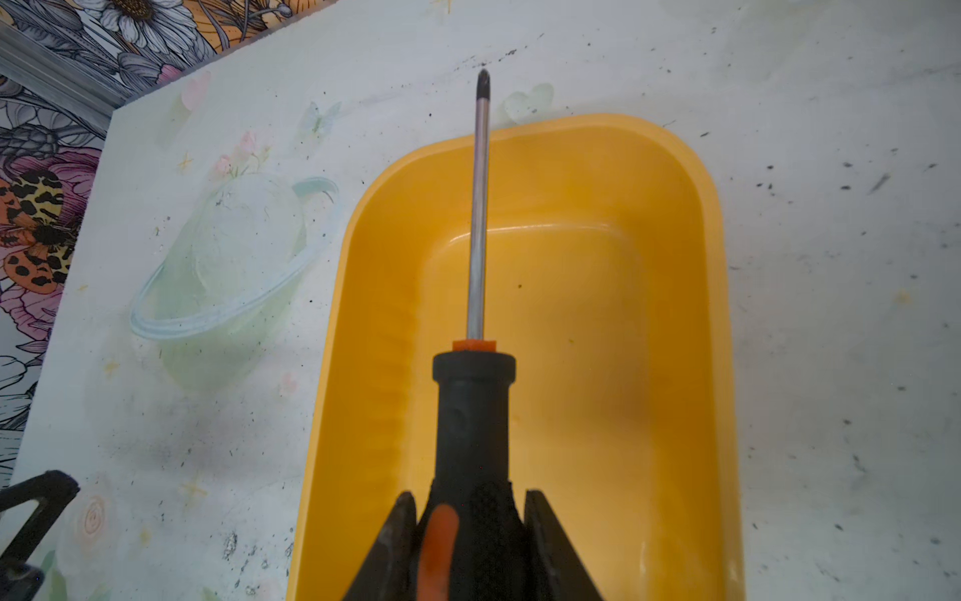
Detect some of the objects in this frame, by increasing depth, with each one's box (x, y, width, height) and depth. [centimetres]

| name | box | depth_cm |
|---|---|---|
| black plastic part | [417, 351, 110, 250] | 7.8 |
| yellow plastic tray | [287, 115, 456, 486] | 18.6 |

